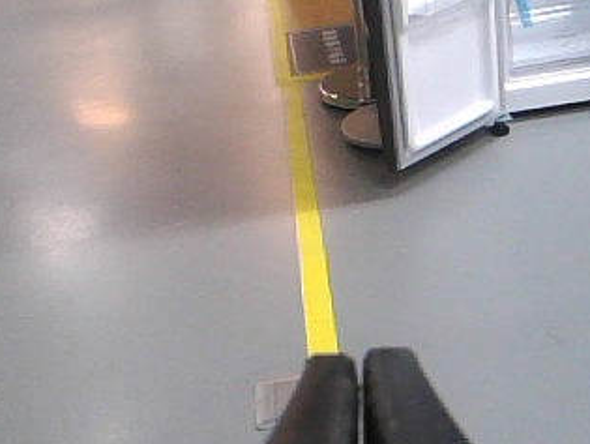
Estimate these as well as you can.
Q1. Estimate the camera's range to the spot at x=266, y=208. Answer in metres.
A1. 2.11 m

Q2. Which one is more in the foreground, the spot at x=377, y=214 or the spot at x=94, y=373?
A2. the spot at x=94, y=373

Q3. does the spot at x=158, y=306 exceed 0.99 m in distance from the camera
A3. yes

